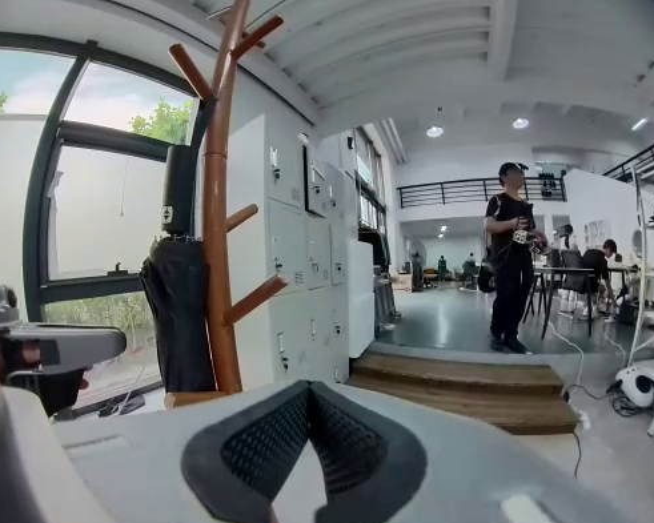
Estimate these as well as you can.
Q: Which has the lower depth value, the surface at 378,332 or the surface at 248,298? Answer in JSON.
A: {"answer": "surface at 248,298"}
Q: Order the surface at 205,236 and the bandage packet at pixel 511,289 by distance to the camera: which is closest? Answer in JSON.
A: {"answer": null}
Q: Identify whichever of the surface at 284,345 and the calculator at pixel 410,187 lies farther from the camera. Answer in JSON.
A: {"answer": null}
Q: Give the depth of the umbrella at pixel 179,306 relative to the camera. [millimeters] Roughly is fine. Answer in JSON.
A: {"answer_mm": 163}
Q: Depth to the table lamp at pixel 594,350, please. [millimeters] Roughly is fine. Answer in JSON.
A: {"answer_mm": null}
